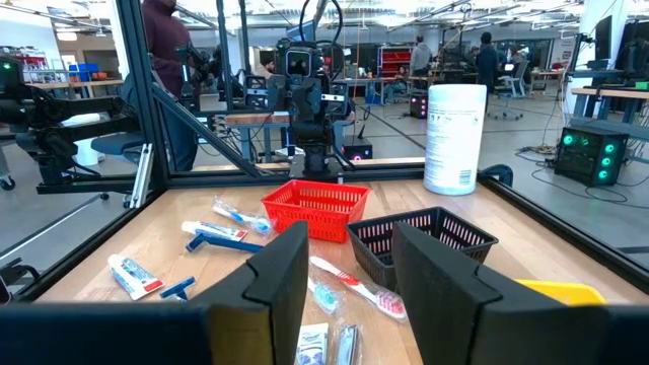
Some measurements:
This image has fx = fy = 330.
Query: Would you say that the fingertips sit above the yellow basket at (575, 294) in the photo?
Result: yes
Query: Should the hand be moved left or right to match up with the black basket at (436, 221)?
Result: right
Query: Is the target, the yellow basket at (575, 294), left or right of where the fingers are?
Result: right
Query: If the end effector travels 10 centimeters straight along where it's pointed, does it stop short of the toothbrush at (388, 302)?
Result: yes
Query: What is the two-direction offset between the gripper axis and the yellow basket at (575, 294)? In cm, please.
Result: right by 21.7 centimeters, down by 14.4 centimeters
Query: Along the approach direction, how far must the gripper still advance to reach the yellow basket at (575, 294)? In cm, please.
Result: approximately 14.4 centimeters
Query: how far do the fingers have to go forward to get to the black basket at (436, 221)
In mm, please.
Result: approximately 329 millimeters
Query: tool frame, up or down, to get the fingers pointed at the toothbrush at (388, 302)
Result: down
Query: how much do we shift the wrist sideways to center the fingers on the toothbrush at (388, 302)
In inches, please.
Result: right by 2.4 inches
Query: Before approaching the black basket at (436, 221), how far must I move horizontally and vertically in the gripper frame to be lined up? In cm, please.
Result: right by 15.3 centimeters, down by 16.7 centimeters
